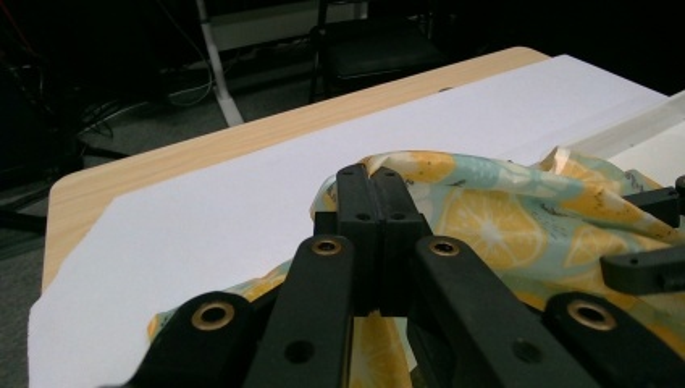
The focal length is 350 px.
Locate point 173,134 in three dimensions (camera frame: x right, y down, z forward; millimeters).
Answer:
(-743, -261, 1537)

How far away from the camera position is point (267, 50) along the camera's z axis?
6.923ft

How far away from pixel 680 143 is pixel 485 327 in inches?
21.34

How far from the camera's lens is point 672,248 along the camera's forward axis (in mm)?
149

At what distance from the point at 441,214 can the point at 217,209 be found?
0.27 meters

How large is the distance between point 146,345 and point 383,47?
109.3cm

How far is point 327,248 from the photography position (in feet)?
0.26

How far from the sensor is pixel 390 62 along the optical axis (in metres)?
1.08

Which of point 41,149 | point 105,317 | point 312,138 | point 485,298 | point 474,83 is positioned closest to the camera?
point 485,298

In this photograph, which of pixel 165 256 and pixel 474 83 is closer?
pixel 165 256

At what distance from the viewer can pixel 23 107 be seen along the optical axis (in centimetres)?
113.9

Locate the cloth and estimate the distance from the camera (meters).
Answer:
[485,219], 0.150 meters

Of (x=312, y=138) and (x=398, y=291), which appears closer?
(x=398, y=291)

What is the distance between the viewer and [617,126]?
39.2cm

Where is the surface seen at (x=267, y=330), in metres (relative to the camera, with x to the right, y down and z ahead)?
(-0.012, 0.021, 0.054)

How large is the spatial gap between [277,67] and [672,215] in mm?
2028

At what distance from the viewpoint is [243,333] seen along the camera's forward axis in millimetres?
57

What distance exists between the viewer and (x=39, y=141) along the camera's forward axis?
48.12 inches
